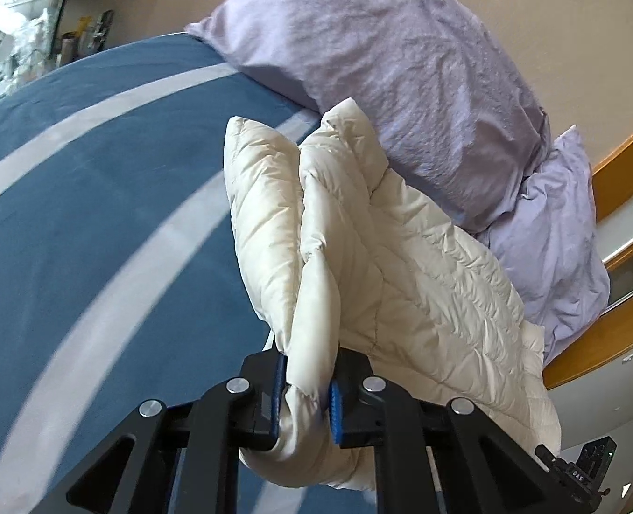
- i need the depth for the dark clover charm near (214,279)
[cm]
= not in this picture
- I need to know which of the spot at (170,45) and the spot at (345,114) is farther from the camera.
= spot at (170,45)
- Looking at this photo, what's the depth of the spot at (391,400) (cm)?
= 7.1
